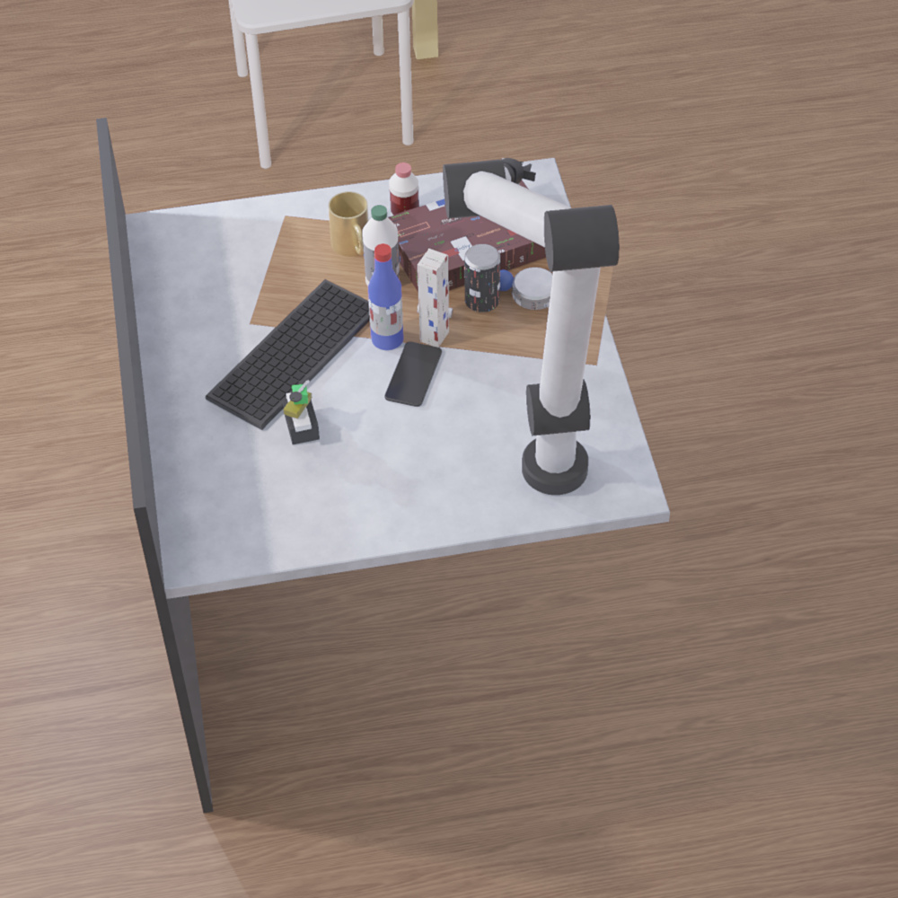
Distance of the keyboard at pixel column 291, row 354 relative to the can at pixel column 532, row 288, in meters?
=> Going straight from the can at pixel column 532, row 288 to the keyboard at pixel column 291, row 354 covers 0.47 meters.
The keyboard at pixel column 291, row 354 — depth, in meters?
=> The keyboard at pixel column 291, row 354 sits 3.44 meters from the camera.
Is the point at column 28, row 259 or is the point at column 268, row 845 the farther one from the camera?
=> Between the point at column 28, row 259 and the point at column 268, row 845, the one lying at greater depth is the point at column 28, row 259.
